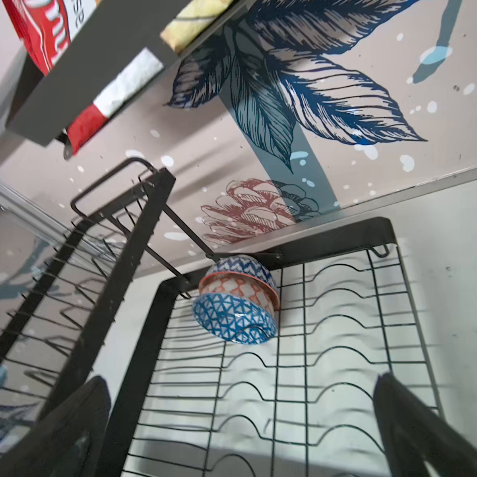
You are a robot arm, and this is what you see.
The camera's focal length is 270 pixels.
Picture the gripper moving 50 cm forward the way it points: would its fingertips end up past the blue geometric bowl at <228, 315>? Reply YES or NO.

YES

The dish rack at <220, 408> stays where it is. Does the blue geometric bowl at <228, 315> need to move up or down in the image to get there?

down

Can you confirm whether the gripper is to the right of the dish rack at <220, 408>? Reply YES or NO.

YES

Is the blue geometric bowl at <228, 315> to the right or left of the gripper in the image?

left

